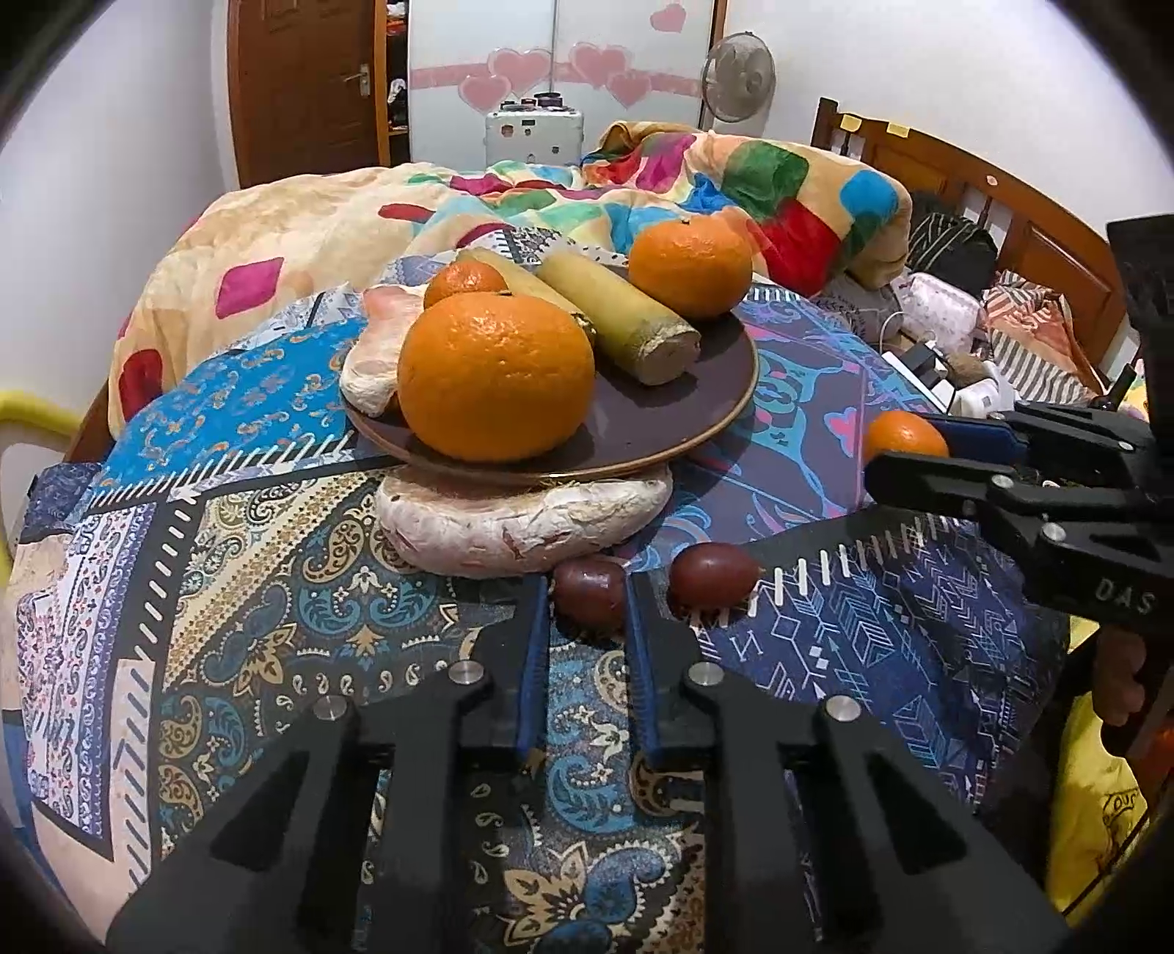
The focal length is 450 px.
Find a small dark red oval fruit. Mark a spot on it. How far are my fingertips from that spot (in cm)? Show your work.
Where the fingertips would meet: at (587, 591), depth ≈ 13.1 cm
Small dark red oval fruit: at (589, 593), depth ≈ 11.5 cm
Ahead = object depth - fingertip depth = 11.5 - 13.1 = -1.6 cm
Right of the fingertips ≈ 0.0 cm
Down from the fingertips ≈ -0.3 cm
Total distance = sqrt(ahead^2 + right^2 + down^2) = sqrt((-1.6)^2 + 0.0^2 + (-0.3)^2) = 1.6 cm
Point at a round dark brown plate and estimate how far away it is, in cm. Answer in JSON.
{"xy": [660, 411], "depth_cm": 18.0}
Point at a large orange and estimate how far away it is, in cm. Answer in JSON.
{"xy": [494, 377], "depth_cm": 11.9}
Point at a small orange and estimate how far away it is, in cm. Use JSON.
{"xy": [463, 282], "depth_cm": 16.7}
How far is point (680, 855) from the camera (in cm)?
7.6
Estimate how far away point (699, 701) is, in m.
0.071
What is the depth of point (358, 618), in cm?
12.1
